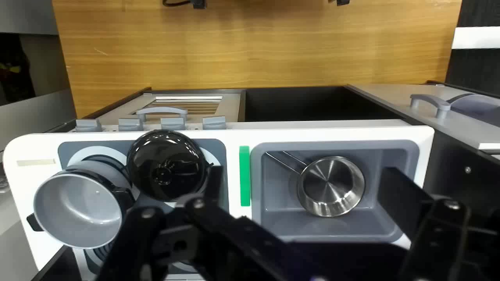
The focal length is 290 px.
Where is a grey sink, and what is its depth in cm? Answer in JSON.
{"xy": [410, 150], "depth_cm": 43.4}
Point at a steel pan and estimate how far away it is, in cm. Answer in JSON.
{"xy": [331, 187], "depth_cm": 53.1}
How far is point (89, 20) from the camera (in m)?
0.851
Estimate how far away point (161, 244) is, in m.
0.103
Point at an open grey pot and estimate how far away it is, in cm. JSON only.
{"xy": [80, 212], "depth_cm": 47.2}
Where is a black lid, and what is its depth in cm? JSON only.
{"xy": [168, 166], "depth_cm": 43.4}
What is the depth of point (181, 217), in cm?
11.3
